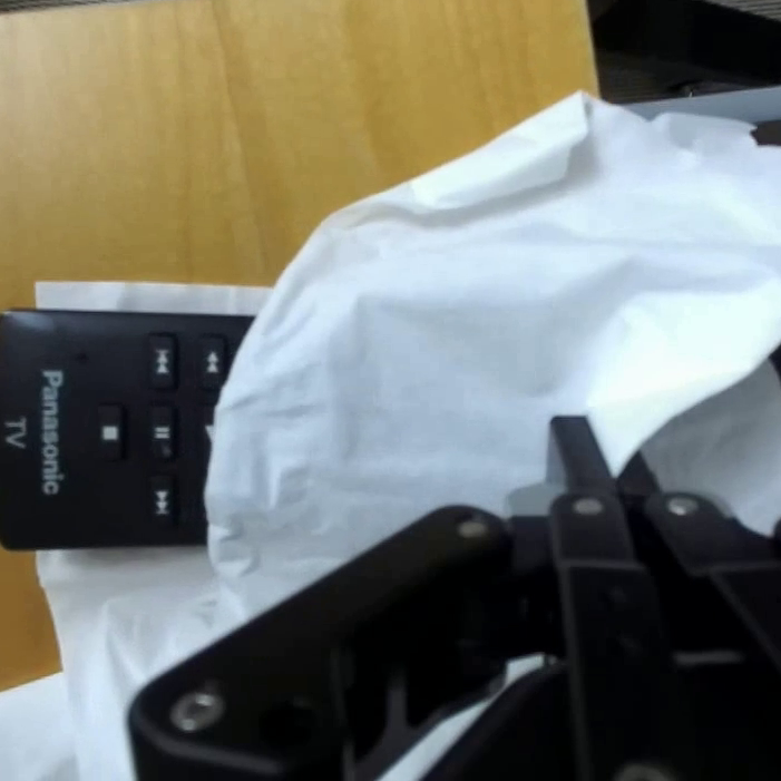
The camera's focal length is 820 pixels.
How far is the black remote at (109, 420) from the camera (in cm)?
17.5
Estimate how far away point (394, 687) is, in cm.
10.4
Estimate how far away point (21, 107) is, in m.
0.18
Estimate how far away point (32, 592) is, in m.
0.19
